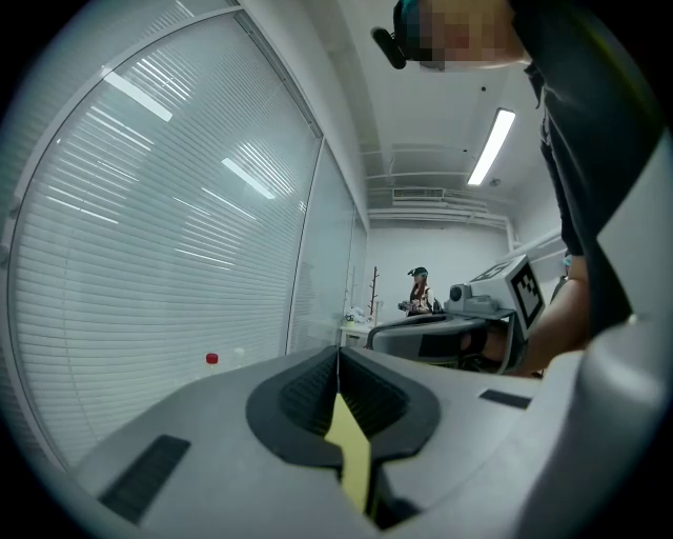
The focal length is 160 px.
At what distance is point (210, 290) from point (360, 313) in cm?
205.7

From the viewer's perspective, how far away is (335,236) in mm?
1518

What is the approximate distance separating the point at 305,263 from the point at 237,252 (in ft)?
1.635

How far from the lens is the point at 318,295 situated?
1.234m

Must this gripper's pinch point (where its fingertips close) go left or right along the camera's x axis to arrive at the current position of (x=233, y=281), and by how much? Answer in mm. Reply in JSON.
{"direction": "left", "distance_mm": 418}

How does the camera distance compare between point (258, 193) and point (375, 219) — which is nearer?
point (258, 193)

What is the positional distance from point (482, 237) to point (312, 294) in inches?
157.67

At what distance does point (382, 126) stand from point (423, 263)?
2510mm

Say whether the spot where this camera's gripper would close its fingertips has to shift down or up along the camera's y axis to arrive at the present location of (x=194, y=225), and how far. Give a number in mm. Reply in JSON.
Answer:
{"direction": "up", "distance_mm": 192}

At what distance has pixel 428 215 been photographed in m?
2.816

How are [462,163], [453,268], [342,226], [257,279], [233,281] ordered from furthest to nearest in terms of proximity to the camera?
[453,268] → [462,163] → [342,226] → [257,279] → [233,281]

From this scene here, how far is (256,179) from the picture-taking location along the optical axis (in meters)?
0.607

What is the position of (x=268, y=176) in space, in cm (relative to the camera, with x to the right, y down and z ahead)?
(-33.3, -45.0, 67.4)

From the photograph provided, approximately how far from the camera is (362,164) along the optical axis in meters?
2.363

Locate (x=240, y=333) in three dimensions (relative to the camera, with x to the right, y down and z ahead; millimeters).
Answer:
(-417, 278, 595)

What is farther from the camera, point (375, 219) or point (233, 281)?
point (375, 219)

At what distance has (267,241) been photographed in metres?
0.724

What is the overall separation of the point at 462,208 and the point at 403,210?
1.229 metres

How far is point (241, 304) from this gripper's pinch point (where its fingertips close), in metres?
0.649

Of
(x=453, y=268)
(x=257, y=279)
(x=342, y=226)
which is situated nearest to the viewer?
(x=257, y=279)

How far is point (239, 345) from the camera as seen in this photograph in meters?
0.586

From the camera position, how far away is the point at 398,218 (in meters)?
3.040

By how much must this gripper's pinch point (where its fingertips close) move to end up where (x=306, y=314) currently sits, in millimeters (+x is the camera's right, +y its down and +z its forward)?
(-222, 266, 969)

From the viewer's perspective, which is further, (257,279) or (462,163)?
(462,163)

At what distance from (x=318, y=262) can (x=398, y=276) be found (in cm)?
222.2

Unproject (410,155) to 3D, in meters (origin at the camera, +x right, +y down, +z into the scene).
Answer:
(1.203, -1.858, 2.134)

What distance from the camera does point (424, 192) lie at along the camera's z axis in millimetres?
2542
